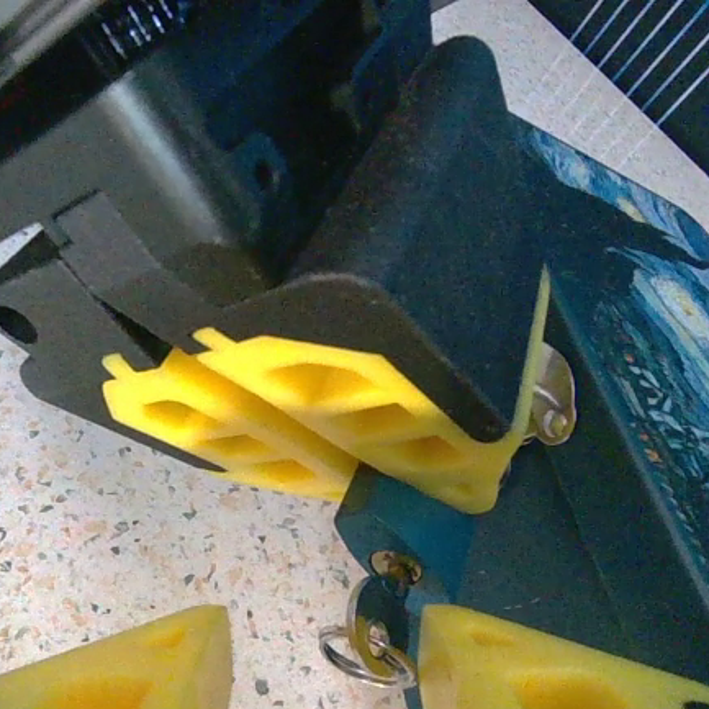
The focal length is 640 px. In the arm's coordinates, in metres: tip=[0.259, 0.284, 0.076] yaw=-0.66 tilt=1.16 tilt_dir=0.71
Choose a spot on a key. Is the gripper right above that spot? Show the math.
Key: at (372, 616)
Spot straight below the gripper: (324, 637)
Error right in the image: about 0.005 m
Error up in the image: about 0.002 m
Image right, in the arm's axes = (cos(yaw), sin(yaw)) = (cos(-0.66), sin(-0.66)) = (0.790, -0.613)
Image up, in the arm's axes = (-sin(yaw), cos(yaw)) = (0.613, 0.790)
Move = error right * image right + error up * image up = 0.005 * (0.790, -0.613) + 0.002 * (0.613, 0.790) = (0.005, -0.001) m
Goal = tip + move = (0.259, 0.284) + (0.005, -0.001) = (0.264, 0.283) m
Length of the move = sqrt(0.005^2 + (-0.001)^2) = 0.005 m
Lined up (within 0.02 m)? 0.005 < 0.02, so yes
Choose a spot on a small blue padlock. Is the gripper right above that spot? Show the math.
Small blue padlock: at (411, 532)
Spot straight below the gripper: (324, 637)
Error right in the image: about 0.010 m
Error up in the image: about 0.014 m
Image right, in the arm's axes = (cos(yaw), sin(yaw)) = (cos(-0.66), sin(-0.66)) = (0.790, -0.613)
Image up, in the arm's axes = (-sin(yaw), cos(yaw)) = (0.613, 0.790)
Move = error right * image right + error up * image up = 0.010 * (0.790, -0.613) + 0.014 * (0.613, 0.790) = (0.016, 0.005) m
Goal = tip + move = (0.259, 0.284) + (0.016, 0.005) = (0.275, 0.289) m
Length of the move = sqrt(0.016^2 + 0.005^2) = 0.017 m
Lined up (within 0.02 m)? 0.017 < 0.02, so yes
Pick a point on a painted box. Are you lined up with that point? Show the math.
Painted box: at (673, 379)
Spot straight below the gripper: (324, 637)
Error right in the image: about 0.070 m
Error up in the image: about 0.055 m
Image right, in the arm's axes = (cos(yaw), sin(yaw)) = (cos(-0.66), sin(-0.66)) = (0.790, -0.613)
Image up, in the arm's axes = (-sin(yaw), cos(yaw)) = (0.613, 0.790)
Move = error right * image right + error up * image up = 0.070 * (0.790, -0.613) + 0.055 * (0.613, 0.790) = (0.089, 0.001) m
Goal = tip + move = (0.259, 0.284) + (0.089, 0.001) = (0.348, 0.285) m
Length of the move = sqrt(0.089^2 + 0.001^2) = 0.089 m
Lined up (within 0.02 m)? 0.089 >= 0.02, so no
